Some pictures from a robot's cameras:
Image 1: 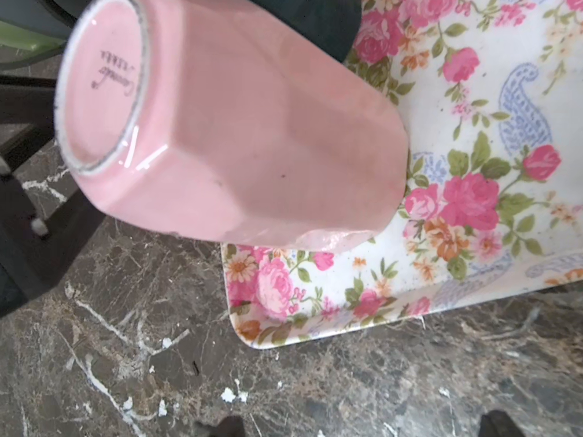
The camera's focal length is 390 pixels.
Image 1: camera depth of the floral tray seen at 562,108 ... 5 inches
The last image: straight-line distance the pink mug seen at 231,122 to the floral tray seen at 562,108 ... 5 inches
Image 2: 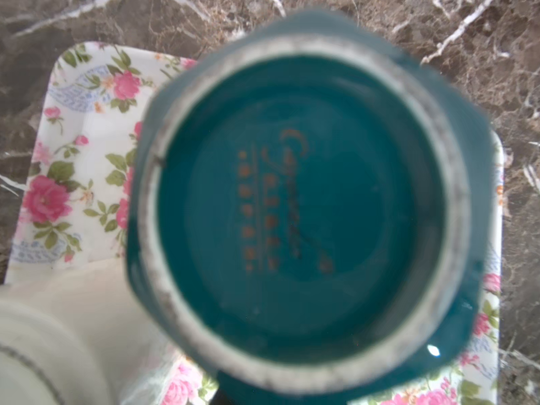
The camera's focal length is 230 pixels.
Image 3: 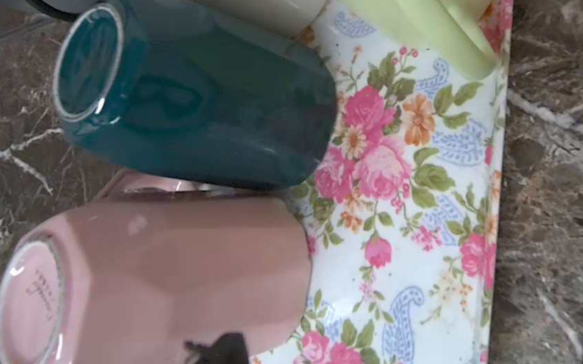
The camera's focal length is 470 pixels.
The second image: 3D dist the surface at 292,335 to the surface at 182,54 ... 7 inches
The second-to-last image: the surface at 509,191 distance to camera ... 7 inches
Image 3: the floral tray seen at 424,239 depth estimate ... 9 inches
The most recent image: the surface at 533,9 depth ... 8 inches
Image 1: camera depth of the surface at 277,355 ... 9 inches
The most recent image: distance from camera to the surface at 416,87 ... 9 inches
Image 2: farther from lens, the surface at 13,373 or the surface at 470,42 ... the surface at 470,42
